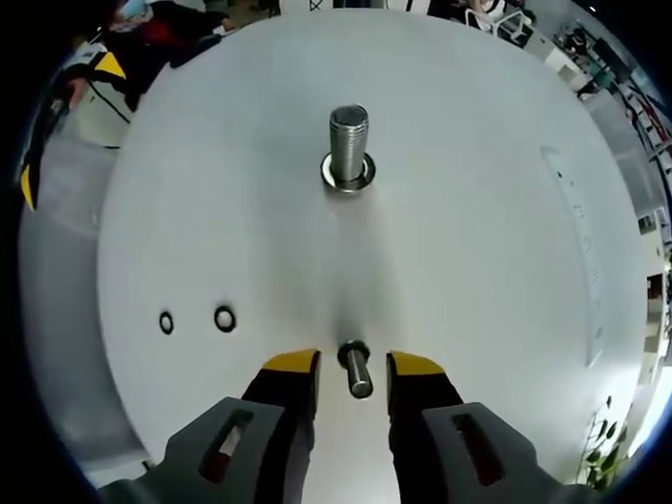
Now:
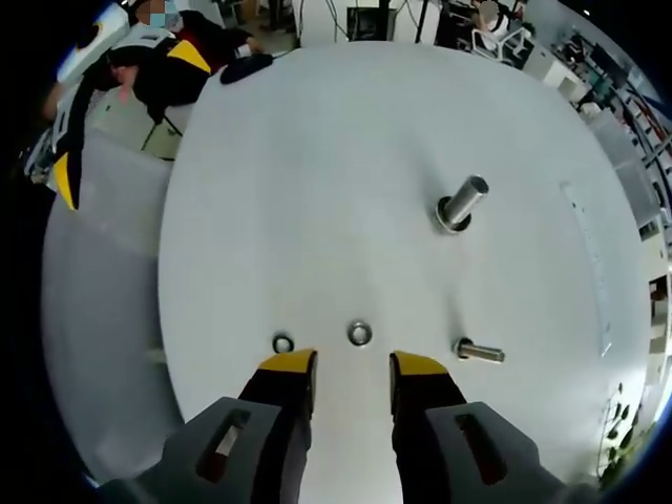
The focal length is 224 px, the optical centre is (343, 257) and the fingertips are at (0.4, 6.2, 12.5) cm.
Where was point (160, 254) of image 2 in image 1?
[102, 243]
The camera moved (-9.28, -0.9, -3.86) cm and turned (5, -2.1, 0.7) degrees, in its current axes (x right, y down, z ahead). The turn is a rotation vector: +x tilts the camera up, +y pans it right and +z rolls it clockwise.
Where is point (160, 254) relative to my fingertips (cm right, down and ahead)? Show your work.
Match in image 1: (102, 243)
Lens distortion: too large to triangulate
Estimated depth ≈ 19.4 cm
Right of the camera ≈ -21.2 cm
Down from the camera ≈ -0.4 cm
Offset = (right, down, depth) − fingertips = (-21.2, -0.4, 19.4) − (0.4, 6.2, 12.5) = (-21.6, -6.6, 6.9) cm
Between the fingers? no
